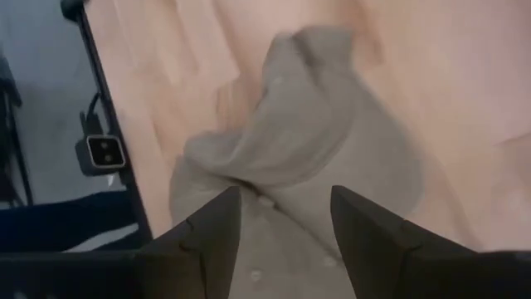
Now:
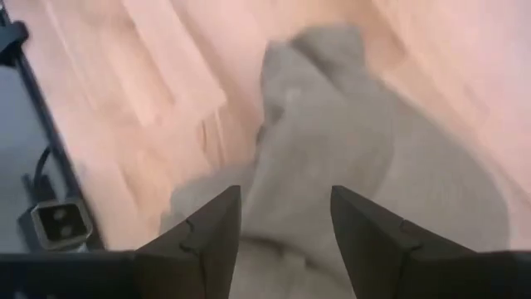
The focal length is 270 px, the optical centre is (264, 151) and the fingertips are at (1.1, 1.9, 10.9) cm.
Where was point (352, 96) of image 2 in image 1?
[324, 88]
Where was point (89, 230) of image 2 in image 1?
[123, 161]
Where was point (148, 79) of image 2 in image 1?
[180, 49]
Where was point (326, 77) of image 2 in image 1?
[309, 71]
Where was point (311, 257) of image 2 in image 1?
[279, 204]
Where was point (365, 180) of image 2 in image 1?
[320, 151]
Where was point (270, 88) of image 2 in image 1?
[264, 74]
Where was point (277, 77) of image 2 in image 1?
[273, 65]
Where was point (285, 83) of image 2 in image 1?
[277, 71]
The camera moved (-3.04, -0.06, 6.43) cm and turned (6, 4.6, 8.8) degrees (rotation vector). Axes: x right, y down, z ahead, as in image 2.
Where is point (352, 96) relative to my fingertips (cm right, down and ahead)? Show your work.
Match in image 1: (324, 88)
Lens distortion: small
Without the rotation = (324, 88) rotated by (-6, -4.6, -8.8) degrees = (293, 111)
Disparity in x = 293 - 352 = -59 px
Pixels from centre = 293 - 264 = 29 px
Depth = (focal length * move right - pixels from centre * move ahead) / disparity = (270 * (-3.04) - 29 * 6.43) / (-59) = (-820.8 - 186.47) / (-59) = -1007.27 / (-59) = 17.1 cm
Right of the camera = (x - centre x) * depth / focal length = (352 - 264) * 17.1 / 270 = 5.6 cm
Down from the camera = (y - centre y) * depth / focal length = (96 - 151) * 17.1 / 270 = -3.5 cm
From the fingertips = (right, down, depth) - fingertips = (5.6, -3.5, 17.1) - (1.1, 1.9, 10.9) = (4.5, -5.4, 6.2) cm
Between the fingers? no
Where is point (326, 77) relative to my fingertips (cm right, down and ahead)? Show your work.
Match in image 1: (309, 71)
Lens distortion: small
Without the rotation = (309, 71) rotated by (-6, -4.6, -8.8) degrees = (276, 97)
Disparity in x = 276 - 326 = -50 px
Pixels from centre = 276 - 264 = 12 px
Depth = (focal length * move right - pixels from centre * move ahead) / disparity = (270 * (-3.04) - 12 * 6.43) / (-50) = (-820.8 - 77.16) / (-50) = -897.96 / (-50) = 18.0 cm
Right of the camera = (x - centre x) * depth / focal length = (326 - 264) * 18.0 / 270 = 4.1 cm
Down from the camera = (y - centre y) * depth / focal length = (77 - 151) * 18.0 / 270 = -4.9 cm
From the fingertips = (right, down, depth) - fingertips = (4.1, -4.9, 18.0) - (1.1, 1.9, 10.9) = (3.0, -6.8, 7.1) cm
Between the fingers? no
